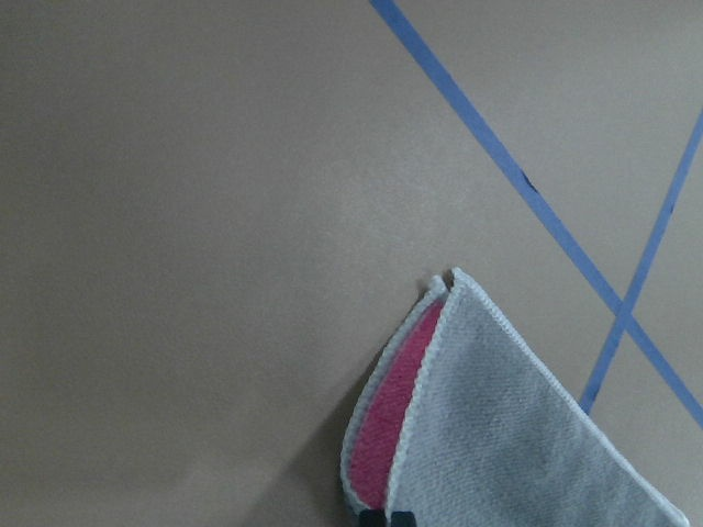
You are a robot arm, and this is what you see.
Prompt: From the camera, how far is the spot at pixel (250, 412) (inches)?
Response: 6.6

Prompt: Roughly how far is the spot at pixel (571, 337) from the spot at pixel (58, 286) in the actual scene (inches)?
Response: 8.7

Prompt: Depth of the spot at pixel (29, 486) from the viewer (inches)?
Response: 5.4

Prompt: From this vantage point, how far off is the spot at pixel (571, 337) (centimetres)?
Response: 25.1

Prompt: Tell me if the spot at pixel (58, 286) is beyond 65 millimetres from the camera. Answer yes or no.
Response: Yes

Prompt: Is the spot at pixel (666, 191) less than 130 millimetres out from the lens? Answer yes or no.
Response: No

